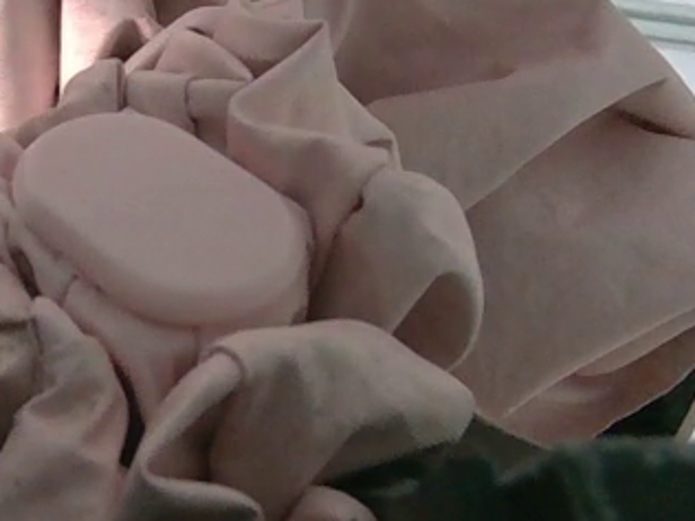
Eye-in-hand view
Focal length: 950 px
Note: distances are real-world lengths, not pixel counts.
* **Euclidean the spot at (667, 18)–the spot at (403, 267):** 94 cm
* **farther from viewpoint the spot at (667, 18) vs the spot at (69, 447):** the spot at (667, 18)
* **est. distance the spot at (256, 423) to the spot at (443, 427):** 2 cm
* **the spot at (350, 431) camera distance:** 8 cm
* **3D dist the spot at (69, 447) to the spot at (350, 431):** 2 cm
* **the spot at (302, 416) observed depth:** 8 cm
* **the spot at (443, 427) depth from viewpoint:** 8 cm
